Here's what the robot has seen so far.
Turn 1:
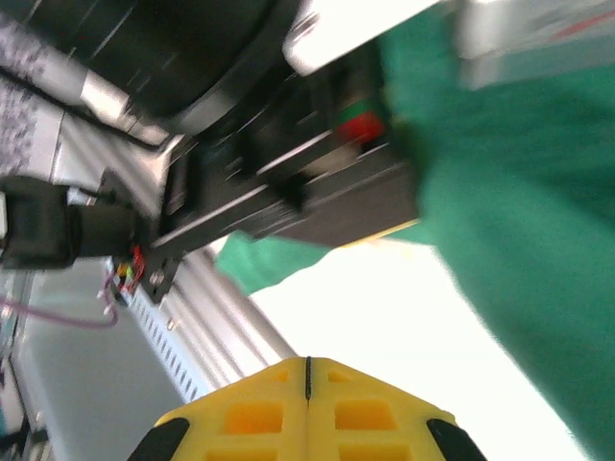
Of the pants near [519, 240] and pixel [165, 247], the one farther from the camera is the pants near [519, 240].
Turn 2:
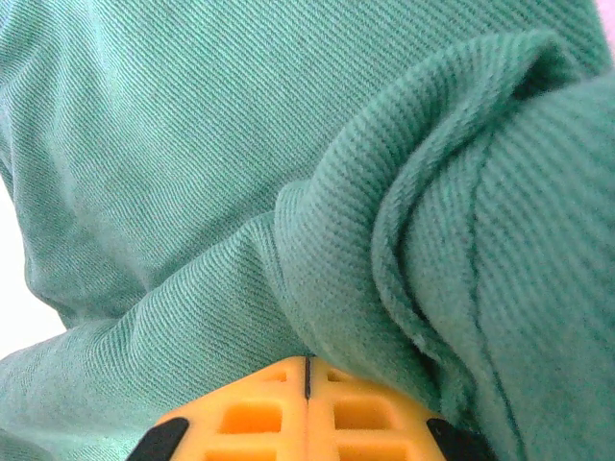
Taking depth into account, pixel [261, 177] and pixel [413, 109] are 57 millimeters apart.
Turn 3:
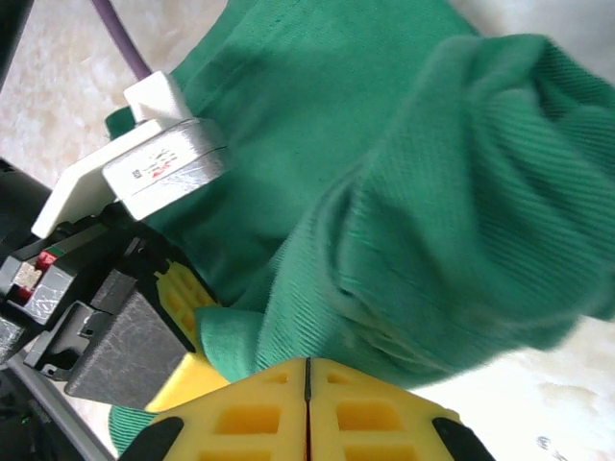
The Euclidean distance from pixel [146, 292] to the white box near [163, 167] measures 53 millimeters.
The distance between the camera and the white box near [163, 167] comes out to 135 millimeters.
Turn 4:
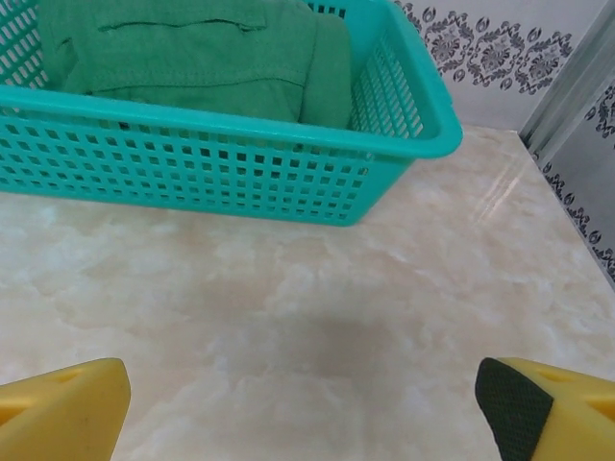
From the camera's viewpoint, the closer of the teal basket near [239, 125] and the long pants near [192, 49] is the teal basket.
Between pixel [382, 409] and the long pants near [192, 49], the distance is 280 millimeters.
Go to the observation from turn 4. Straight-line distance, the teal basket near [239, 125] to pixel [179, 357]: 134 millimeters.
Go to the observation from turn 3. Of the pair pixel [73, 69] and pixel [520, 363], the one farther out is pixel [73, 69].
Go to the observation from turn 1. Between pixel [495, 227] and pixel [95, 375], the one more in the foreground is pixel [495, 227].
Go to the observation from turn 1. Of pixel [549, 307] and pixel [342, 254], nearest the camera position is pixel [549, 307].
